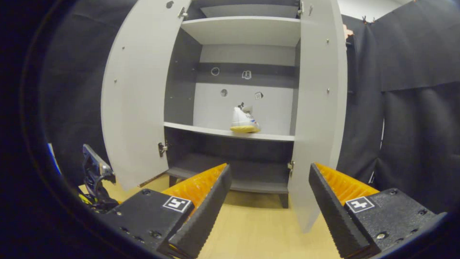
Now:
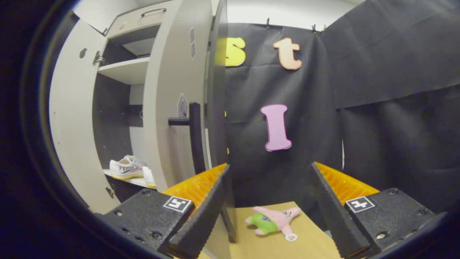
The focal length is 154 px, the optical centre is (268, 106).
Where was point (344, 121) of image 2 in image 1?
[387, 103]
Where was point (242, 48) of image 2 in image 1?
hidden
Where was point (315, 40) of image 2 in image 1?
[365, 29]
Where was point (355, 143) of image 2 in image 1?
[395, 124]
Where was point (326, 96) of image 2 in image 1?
[374, 79]
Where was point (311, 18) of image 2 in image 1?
[361, 10]
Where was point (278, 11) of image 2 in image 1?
hidden
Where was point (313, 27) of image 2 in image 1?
[363, 18]
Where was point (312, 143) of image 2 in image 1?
[359, 120]
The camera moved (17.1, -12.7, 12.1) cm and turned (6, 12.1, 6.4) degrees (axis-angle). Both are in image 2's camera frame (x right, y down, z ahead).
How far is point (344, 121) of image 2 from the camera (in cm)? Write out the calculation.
Same point in image 1: (387, 103)
Lens distortion: too large to triangulate
Estimated depth ≈ 95.2 cm
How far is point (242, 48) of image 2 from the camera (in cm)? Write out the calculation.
Same point in image 1: hidden, so can't triangulate
Estimated depth ≈ 104.2 cm
